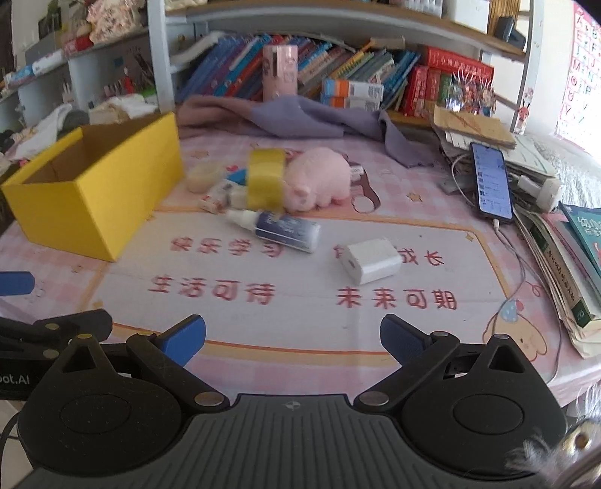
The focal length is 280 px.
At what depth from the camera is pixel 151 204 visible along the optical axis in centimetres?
37.1

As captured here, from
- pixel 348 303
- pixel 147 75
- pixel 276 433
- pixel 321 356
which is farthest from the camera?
pixel 147 75

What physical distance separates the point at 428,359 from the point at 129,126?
0.50 m

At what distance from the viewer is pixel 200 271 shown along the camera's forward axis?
0.30 m

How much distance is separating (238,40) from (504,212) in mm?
718

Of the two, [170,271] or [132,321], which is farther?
[170,271]

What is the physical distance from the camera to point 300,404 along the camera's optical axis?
55 millimetres

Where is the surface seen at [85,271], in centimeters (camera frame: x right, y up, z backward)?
(-26.3, -2.6, -28.7)

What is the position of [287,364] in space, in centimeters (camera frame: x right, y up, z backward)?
(-0.4, -9.6, -22.3)

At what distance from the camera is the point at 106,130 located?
0.39 m

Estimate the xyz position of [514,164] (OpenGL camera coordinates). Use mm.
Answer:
(428, 166, -393)

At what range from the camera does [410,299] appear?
0.27 meters

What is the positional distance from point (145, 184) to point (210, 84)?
18.83 inches

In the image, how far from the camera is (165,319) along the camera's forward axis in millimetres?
249

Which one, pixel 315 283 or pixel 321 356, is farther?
pixel 315 283

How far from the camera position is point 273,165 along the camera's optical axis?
0.32 metres

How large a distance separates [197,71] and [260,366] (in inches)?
29.74

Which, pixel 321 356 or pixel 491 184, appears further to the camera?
pixel 491 184

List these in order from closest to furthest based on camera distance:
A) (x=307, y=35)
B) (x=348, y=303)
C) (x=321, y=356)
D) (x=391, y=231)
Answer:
(x=321, y=356) < (x=348, y=303) < (x=391, y=231) < (x=307, y=35)

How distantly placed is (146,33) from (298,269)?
1.06 m

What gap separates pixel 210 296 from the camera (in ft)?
0.89

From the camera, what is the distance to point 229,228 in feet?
1.14

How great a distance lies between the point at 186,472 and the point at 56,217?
0.35m
